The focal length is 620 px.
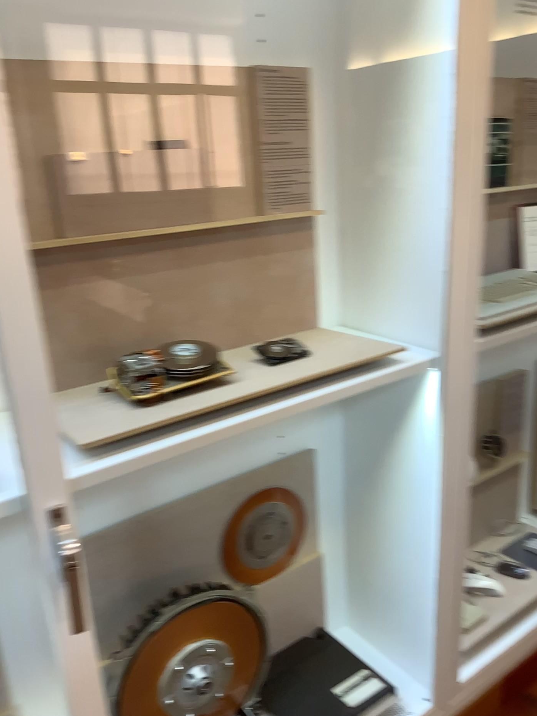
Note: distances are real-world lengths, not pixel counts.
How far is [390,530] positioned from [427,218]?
2.75ft

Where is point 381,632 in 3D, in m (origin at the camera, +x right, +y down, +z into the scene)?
(0.32, 0.78, 1.77)

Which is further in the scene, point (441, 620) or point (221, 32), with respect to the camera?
point (441, 620)

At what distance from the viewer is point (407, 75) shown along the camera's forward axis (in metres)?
1.32

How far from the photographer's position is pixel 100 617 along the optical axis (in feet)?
4.61

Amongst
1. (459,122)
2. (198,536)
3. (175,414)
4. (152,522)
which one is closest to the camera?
(175,414)

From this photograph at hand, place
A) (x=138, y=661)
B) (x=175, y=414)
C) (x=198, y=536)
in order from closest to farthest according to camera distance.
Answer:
(x=175, y=414)
(x=138, y=661)
(x=198, y=536)

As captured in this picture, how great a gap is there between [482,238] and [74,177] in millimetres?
1234

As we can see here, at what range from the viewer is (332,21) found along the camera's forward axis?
139 centimetres

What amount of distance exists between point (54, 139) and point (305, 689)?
143cm

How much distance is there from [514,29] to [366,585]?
168cm

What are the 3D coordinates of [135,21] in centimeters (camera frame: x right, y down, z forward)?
(-25, -64, 116)

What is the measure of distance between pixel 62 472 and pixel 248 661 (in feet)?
2.66

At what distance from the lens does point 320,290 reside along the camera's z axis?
153 centimetres

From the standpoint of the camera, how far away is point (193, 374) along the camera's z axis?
116 centimetres

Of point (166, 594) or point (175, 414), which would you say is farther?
point (166, 594)

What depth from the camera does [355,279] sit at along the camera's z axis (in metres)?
1.56

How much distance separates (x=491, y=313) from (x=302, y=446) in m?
0.59

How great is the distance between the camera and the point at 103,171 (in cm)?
118

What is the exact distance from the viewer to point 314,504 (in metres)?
1.72

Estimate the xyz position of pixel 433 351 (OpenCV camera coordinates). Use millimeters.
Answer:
(360, -15, 1347)

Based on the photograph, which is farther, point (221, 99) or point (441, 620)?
point (441, 620)

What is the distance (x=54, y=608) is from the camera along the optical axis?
0.95 meters
